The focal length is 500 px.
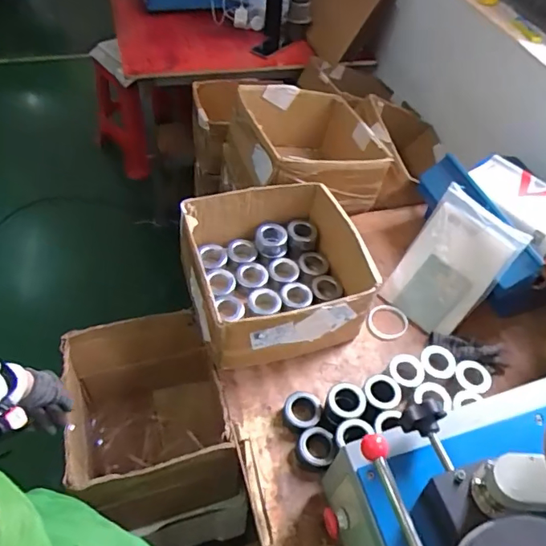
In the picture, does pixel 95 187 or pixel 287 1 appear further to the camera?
pixel 95 187

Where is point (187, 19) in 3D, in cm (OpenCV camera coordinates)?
(-29.8, -88.4, 173.8)

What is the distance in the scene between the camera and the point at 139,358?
108.4 cm

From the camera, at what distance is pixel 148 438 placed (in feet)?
3.742

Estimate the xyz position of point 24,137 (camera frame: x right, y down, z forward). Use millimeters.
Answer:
(-1066, -580, 2136)

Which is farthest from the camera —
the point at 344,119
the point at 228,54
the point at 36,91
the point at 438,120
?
the point at 36,91

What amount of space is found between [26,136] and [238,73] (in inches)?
43.24

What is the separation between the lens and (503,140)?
52.78 inches

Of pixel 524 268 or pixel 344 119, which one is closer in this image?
pixel 524 268

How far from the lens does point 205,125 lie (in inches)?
54.33

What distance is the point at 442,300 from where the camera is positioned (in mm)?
1047

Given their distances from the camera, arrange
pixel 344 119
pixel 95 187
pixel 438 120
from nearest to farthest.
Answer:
pixel 344 119, pixel 438 120, pixel 95 187

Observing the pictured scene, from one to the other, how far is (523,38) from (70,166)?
1729 millimetres

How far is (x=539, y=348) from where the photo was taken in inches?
40.52

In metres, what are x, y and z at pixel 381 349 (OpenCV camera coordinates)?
(0.228, 0.160, 1.042)

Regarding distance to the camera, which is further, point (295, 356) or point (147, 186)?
point (147, 186)

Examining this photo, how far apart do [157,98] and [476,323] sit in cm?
154.0

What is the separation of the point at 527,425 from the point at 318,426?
0.332 m

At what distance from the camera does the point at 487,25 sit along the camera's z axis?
1281mm

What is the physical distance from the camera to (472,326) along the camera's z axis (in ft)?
3.775

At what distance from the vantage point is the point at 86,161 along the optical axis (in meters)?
2.124

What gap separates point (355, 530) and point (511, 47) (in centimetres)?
115.9

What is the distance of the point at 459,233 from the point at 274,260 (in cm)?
39.3
